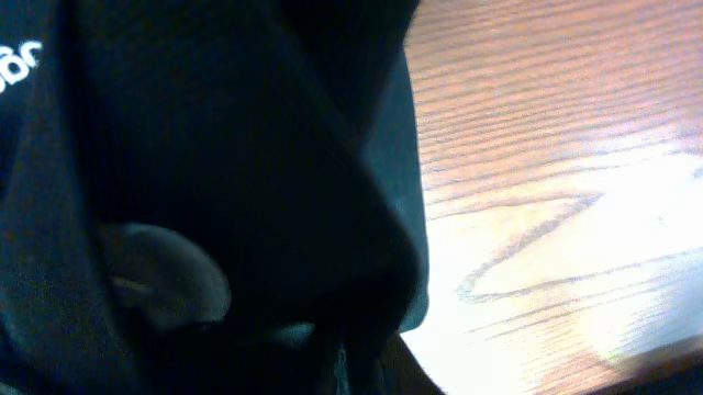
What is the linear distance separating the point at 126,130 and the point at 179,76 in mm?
29

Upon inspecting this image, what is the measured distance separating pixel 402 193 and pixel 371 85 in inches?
2.24

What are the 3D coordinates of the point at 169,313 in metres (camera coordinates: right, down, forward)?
(-0.084, 0.052, 0.161)

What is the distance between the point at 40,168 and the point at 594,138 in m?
0.26

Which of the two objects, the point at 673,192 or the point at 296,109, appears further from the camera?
the point at 673,192

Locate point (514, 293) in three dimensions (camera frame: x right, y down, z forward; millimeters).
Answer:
(103, 61, 228)

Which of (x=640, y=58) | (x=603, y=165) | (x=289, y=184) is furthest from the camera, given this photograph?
(x=603, y=165)

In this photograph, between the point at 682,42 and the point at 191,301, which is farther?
the point at 682,42

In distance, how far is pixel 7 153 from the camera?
0.422 feet

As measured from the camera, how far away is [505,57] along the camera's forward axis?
0.546 feet

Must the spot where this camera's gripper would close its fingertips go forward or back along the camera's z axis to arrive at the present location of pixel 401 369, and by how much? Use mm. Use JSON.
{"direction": "back", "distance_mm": 35}

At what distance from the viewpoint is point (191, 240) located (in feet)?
0.50

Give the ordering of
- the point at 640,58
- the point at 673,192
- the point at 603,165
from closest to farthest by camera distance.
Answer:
the point at 640,58
the point at 603,165
the point at 673,192

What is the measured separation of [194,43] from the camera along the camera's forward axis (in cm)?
12.6

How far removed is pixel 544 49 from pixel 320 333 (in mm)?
168

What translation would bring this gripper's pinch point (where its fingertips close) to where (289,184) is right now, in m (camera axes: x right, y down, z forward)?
(-0.026, -0.039, 0.055)

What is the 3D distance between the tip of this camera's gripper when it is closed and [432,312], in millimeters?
138

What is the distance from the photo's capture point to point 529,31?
0.16 metres

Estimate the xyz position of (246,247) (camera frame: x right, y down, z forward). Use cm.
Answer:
(-4.7, 2.1, 15.5)

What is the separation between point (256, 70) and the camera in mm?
134

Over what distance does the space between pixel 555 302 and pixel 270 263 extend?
0.20 meters

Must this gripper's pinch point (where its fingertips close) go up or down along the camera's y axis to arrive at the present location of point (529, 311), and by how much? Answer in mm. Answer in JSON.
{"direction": "down", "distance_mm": 42}

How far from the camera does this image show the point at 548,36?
0.548 feet

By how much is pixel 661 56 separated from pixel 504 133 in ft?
0.30

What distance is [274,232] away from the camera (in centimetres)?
15.4

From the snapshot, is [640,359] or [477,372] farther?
[640,359]

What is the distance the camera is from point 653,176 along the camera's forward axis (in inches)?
8.47
